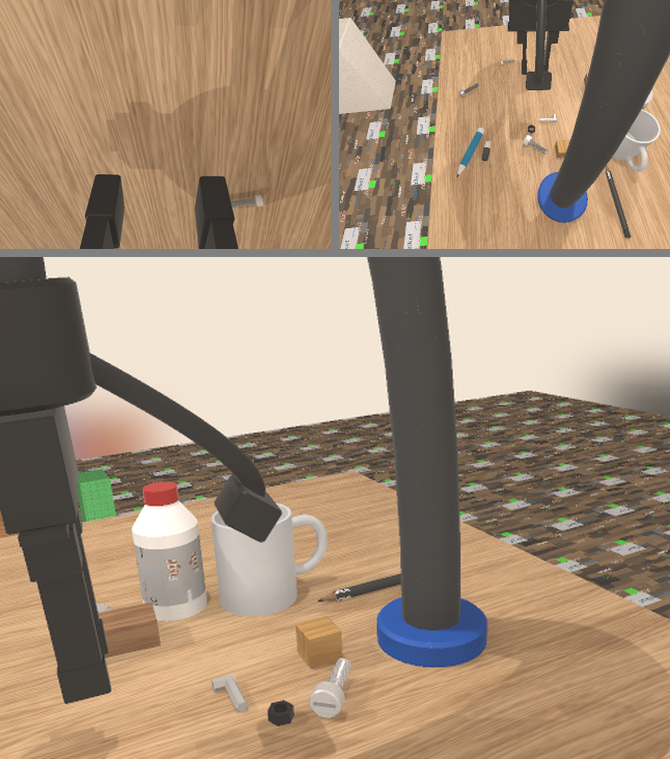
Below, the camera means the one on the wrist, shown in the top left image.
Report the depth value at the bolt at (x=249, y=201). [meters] Estimated at 0.218 m.
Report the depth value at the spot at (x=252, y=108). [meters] Estimated at 0.171 m.
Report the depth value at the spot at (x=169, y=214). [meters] Estimated at 0.241 m.
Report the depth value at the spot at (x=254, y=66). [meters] Estimated at 0.154 m.
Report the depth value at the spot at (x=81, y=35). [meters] Estimated at 0.143 m.
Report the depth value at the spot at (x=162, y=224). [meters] Estimated at 0.249 m.
